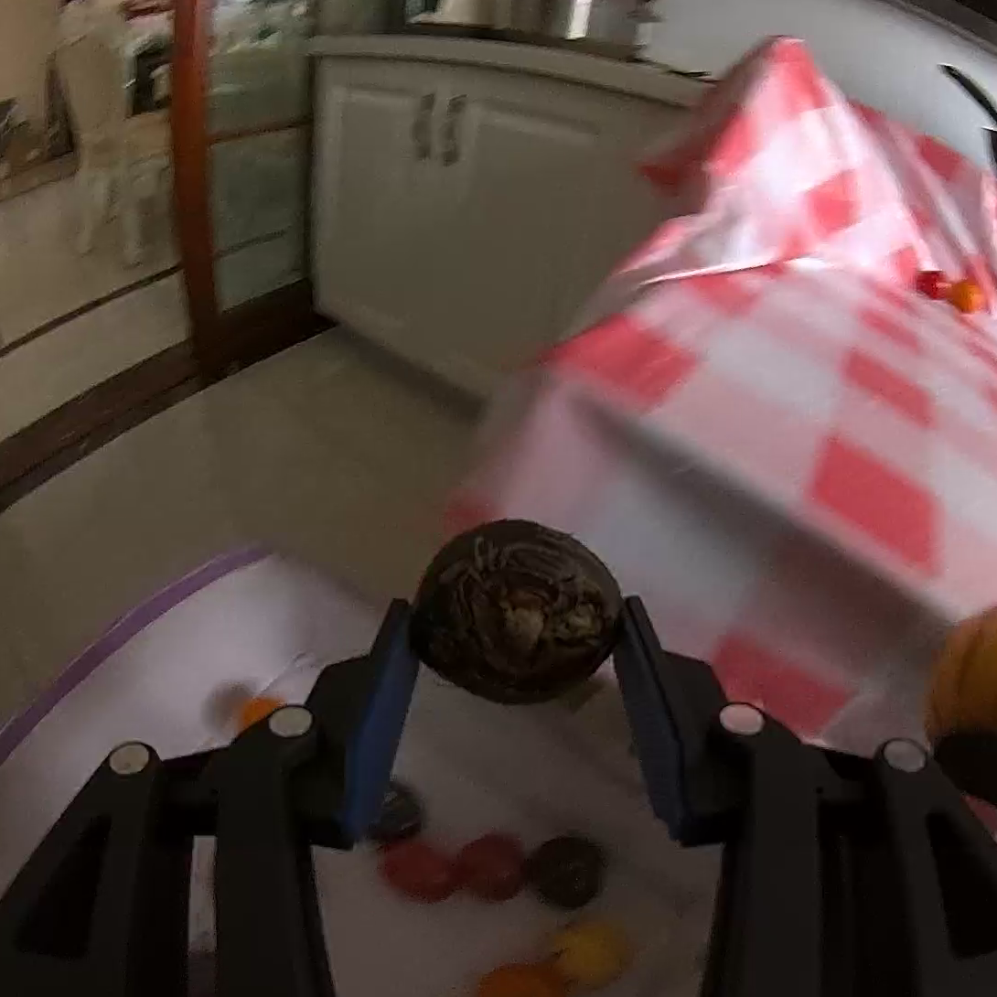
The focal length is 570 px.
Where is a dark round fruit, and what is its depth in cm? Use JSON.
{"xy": [518, 625], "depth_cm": 10.3}
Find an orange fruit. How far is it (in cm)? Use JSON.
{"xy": [967, 299], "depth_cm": 45.3}
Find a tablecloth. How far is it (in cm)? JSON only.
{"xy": [888, 423], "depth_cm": 21.6}
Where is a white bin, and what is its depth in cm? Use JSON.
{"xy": [65, 698], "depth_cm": 18.5}
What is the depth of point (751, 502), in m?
0.168
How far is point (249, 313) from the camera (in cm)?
132.7
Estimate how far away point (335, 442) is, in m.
1.183
